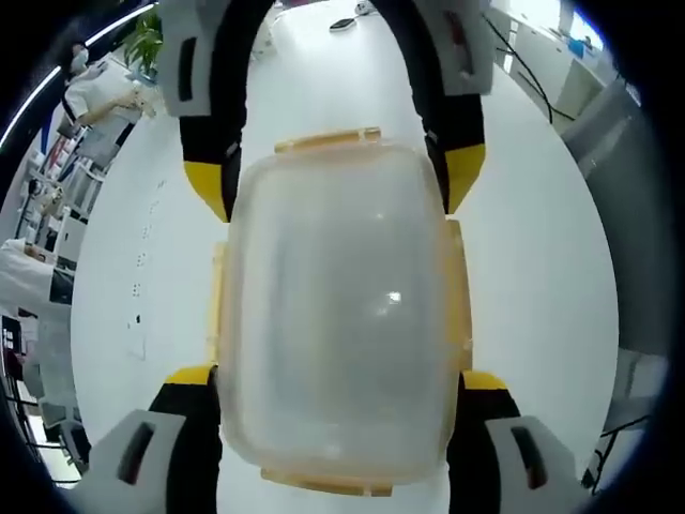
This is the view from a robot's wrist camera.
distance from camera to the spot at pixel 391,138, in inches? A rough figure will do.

It's about 8 inches away.

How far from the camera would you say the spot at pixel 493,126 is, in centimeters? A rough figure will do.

I'd say 18 centimeters.

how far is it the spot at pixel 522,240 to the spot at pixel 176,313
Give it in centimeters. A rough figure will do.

Roughly 34 centimeters.

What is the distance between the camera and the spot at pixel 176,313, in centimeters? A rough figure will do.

The camera is 19 centimeters from the spot at pixel 176,313.

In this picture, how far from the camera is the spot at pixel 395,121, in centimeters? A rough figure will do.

The spot at pixel 395,121 sits about 20 centimeters away.

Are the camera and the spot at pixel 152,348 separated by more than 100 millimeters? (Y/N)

Y.

